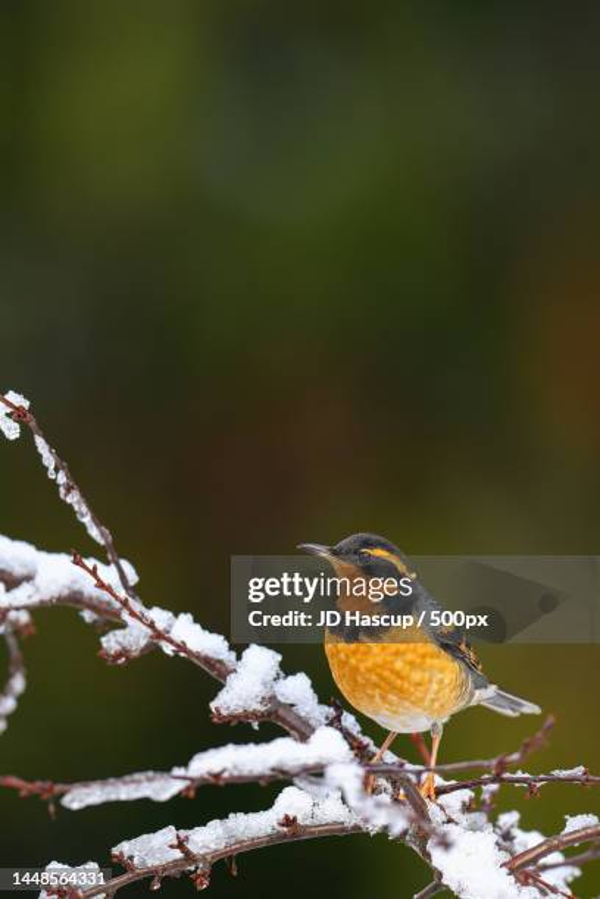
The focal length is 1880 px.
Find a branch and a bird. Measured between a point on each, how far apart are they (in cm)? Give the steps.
Branch: pixel (227, 840), depth ≈ 100.8 cm
Bird: pixel (402, 654), depth ≈ 103.2 cm
Offset in the image plane ≈ 13.6 cm
Depth offset = 103.2 − 100.8 = 2.4 cm
Straight-line distance = √(offset in the image plane² + depth offset²) = √(13.6² + 2.4²) = 13.8 cm
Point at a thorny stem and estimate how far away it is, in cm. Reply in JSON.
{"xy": [193, 657], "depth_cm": 94.9}
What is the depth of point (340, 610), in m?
1.05
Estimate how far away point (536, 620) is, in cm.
98.0
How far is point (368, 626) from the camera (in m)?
1.03
